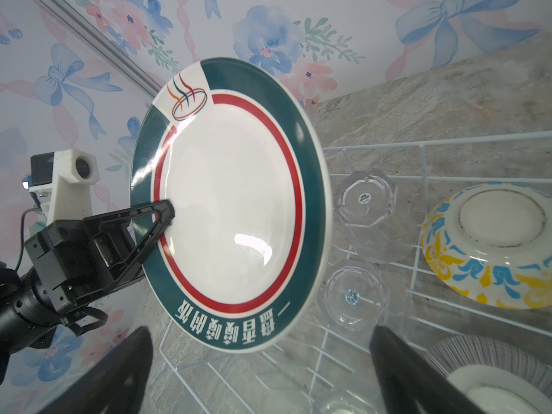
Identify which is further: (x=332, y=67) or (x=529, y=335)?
(x=332, y=67)

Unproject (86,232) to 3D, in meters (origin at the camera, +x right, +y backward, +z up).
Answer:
(-0.170, -0.198, -0.021)

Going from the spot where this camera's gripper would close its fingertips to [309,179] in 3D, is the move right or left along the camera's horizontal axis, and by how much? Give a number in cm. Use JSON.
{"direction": "right", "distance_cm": 2.6}

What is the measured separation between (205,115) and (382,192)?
18.6 cm

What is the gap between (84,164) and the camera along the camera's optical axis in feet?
0.749

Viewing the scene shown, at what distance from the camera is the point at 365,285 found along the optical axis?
0.726ft

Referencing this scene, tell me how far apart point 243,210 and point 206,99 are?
0.282 feet

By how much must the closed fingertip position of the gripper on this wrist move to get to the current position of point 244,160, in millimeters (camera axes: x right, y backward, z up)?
(-18, -81, 83)

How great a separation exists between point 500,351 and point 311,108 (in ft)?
1.590

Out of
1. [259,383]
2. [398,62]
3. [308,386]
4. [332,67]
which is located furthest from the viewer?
[332,67]

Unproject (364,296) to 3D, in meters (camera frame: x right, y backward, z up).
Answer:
(0.079, -0.218, -0.077)

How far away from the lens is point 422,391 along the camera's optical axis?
0.069 meters

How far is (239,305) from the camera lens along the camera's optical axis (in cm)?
17.5

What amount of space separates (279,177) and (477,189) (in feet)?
0.683

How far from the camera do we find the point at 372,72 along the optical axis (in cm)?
46.0

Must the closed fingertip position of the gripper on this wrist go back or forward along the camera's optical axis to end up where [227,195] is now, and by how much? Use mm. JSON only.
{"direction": "forward", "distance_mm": 93}

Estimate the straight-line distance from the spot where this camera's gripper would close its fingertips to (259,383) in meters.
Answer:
0.328

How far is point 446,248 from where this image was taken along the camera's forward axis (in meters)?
0.240

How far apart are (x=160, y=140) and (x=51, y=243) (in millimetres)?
118

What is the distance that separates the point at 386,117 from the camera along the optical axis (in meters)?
0.420

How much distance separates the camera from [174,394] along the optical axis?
434mm

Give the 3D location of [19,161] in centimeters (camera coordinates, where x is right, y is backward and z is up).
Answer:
(-55.8, -46.9, 9.4)

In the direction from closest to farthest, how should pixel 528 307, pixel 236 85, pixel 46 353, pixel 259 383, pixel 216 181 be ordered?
1. pixel 236 85
2. pixel 216 181
3. pixel 528 307
4. pixel 259 383
5. pixel 46 353

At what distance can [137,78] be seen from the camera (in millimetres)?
641

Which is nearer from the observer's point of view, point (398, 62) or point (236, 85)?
point (236, 85)

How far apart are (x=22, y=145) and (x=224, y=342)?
638 mm

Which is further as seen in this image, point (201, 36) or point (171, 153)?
point (201, 36)
